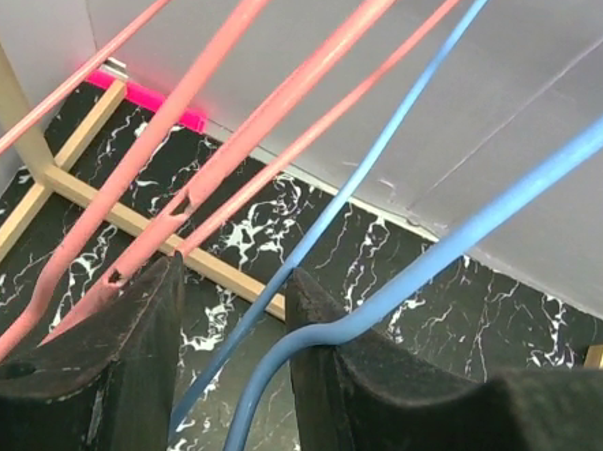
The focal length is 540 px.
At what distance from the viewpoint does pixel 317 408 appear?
0.316ft

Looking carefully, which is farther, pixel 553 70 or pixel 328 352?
pixel 553 70

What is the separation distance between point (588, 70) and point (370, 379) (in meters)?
0.388

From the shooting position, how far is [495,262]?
0.623 metres

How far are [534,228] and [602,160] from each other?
0.122 meters

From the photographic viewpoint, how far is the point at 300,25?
0.444 meters

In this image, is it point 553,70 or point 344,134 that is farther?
point 344,134

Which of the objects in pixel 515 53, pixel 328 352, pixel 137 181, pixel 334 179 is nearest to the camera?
pixel 328 352

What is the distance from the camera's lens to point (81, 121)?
0.564 meters

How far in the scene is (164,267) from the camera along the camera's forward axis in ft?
0.441

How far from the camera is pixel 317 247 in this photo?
0.582 m

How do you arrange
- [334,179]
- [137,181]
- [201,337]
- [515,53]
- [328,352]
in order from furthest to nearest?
[334,179] > [137,181] > [201,337] > [515,53] > [328,352]

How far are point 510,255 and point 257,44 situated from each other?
35.6cm

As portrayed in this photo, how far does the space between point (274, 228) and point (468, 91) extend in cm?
24.0

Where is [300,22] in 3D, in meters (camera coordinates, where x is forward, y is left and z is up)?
(0.441, 0.001, 0.169)

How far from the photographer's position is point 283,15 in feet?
1.447

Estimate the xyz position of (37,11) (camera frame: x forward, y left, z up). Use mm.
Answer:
(456, 240, 195)

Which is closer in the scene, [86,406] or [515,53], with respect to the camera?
[86,406]

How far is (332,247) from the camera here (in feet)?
1.925

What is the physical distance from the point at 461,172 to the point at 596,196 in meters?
0.112

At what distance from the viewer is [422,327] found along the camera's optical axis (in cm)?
58.2

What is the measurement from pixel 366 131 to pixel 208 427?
1.050 ft

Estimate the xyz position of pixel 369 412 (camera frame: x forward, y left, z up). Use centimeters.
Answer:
(6.1, -0.7, -2.0)
